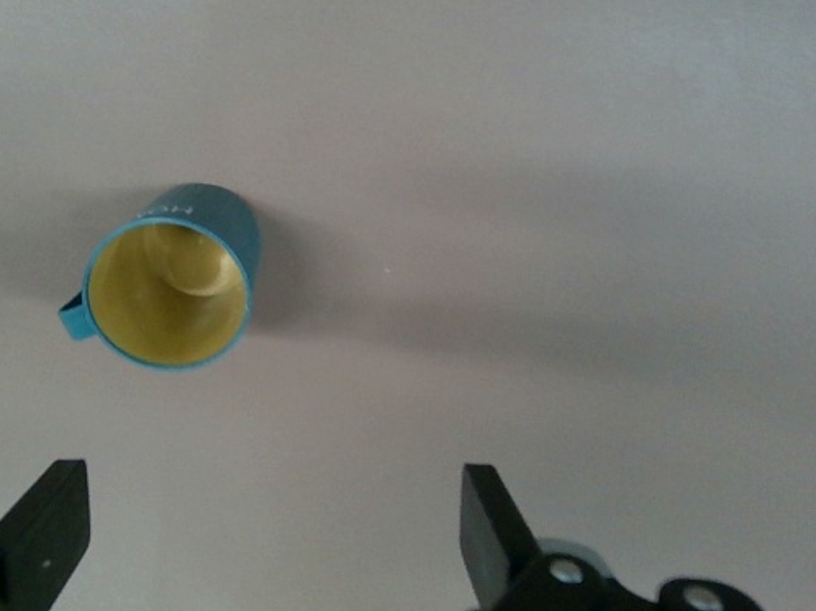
Tell me which way, left or right, the TCP should go for the cup. -> Left
how far is the cup in front of gripper along the direction its pointing
No need to be exact. -> Roughly 25 centimeters
